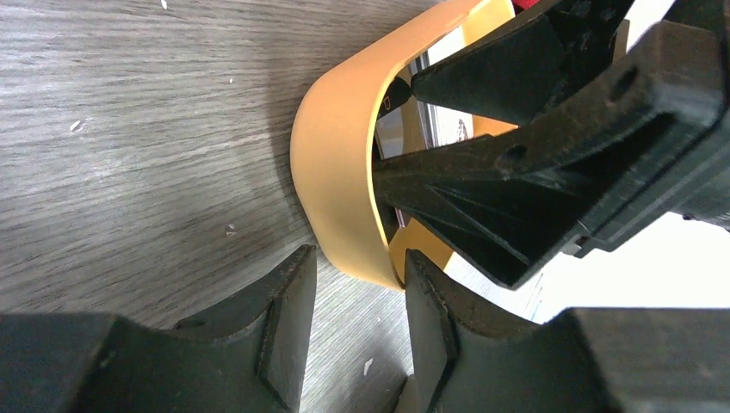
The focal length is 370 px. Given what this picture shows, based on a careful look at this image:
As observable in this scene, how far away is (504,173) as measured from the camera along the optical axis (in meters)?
0.105

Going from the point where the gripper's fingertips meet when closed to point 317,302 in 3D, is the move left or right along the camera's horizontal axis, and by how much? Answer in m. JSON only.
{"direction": "left", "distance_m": 0.020}

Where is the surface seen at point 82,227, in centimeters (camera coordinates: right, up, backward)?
(-7.2, -0.5, -9.4)

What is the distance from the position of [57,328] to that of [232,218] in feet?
0.326

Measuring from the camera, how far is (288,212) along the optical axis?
0.500 feet

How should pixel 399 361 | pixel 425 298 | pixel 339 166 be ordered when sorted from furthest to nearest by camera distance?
pixel 399 361, pixel 339 166, pixel 425 298

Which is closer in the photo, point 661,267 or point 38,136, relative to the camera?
point 38,136

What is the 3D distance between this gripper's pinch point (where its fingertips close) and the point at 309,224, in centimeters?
2.8

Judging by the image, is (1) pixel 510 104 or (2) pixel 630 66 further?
(1) pixel 510 104

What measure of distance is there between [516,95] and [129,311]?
0.573 feet

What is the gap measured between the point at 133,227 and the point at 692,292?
0.755 metres

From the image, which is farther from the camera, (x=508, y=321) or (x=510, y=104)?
(x=510, y=104)

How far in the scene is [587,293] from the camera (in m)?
0.672

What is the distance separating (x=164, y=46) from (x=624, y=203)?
13.0 centimetres

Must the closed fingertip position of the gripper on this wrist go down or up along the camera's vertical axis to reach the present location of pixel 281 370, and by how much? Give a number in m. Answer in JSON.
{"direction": "down", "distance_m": 0.020}

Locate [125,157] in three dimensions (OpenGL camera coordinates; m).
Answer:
(-0.065, 0.014, -0.100)

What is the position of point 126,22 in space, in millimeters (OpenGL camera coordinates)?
(-63, 49, -97)

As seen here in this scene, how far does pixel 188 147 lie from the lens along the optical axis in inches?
4.51

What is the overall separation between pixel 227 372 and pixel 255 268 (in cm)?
8.9

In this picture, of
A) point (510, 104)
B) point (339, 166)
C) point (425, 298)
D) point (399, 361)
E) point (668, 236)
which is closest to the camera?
point (425, 298)

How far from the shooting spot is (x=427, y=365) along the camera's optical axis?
0.300ft

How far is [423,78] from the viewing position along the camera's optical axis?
0.185 m

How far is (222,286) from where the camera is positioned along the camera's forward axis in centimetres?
13.0

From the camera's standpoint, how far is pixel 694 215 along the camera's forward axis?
117 mm

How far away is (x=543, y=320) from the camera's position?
73.9cm

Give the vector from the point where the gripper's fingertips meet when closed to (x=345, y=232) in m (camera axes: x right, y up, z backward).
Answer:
(-0.005, 0.009, 0.012)

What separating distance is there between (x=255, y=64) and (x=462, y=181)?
0.083 m
